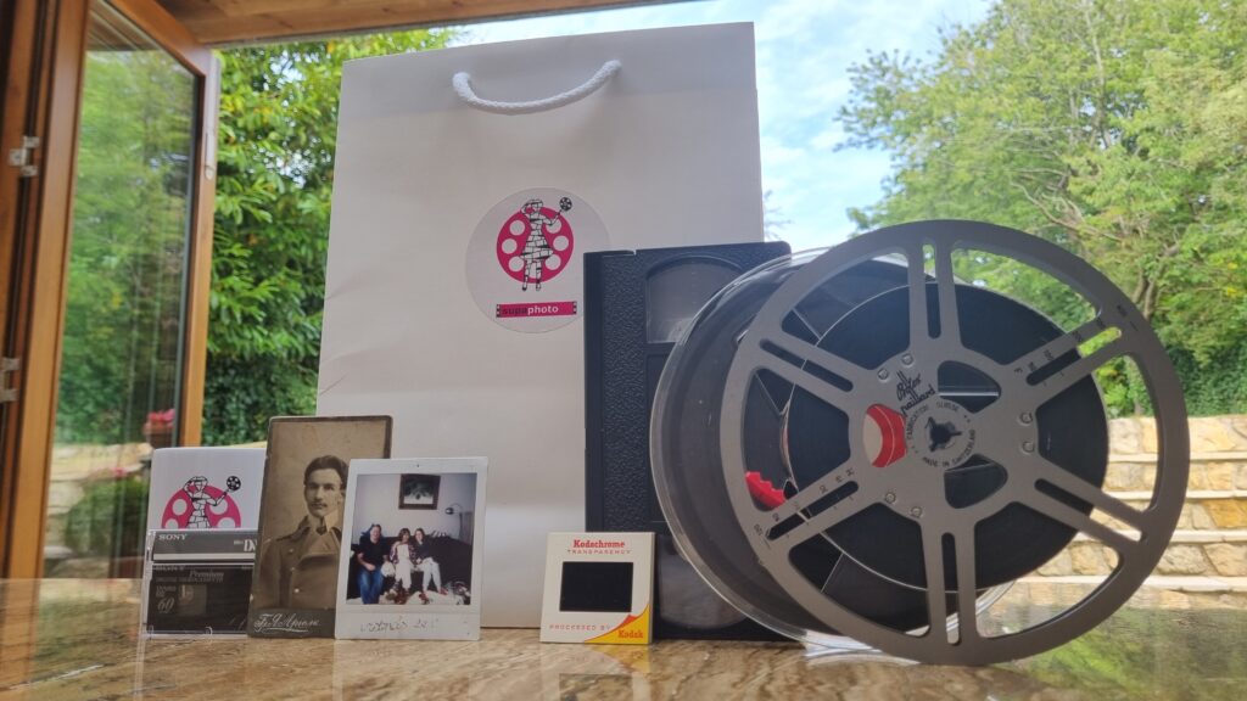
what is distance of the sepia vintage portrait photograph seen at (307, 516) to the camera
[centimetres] 54.8
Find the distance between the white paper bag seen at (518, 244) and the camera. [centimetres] 60.6
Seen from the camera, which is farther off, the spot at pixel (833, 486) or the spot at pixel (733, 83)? spot at pixel (733, 83)
